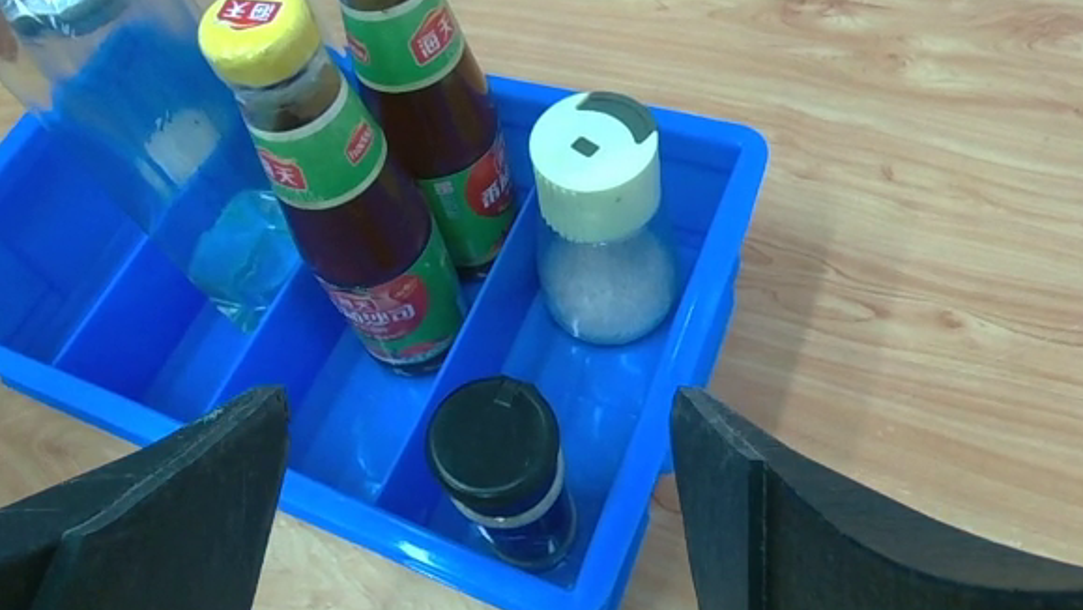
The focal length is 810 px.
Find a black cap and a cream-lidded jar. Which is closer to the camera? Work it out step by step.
Black cap: at (490, 425), depth ≈ 24.2 cm
Cream-lidded jar: at (606, 249), depth ≈ 30.8 cm
Compare the depths: 24.2 < 30.8
Closer to the camera: black cap
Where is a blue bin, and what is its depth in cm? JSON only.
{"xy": [28, 285], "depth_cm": 40.9}
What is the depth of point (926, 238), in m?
0.37
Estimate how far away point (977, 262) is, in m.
0.36
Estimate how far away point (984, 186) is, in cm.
38.1
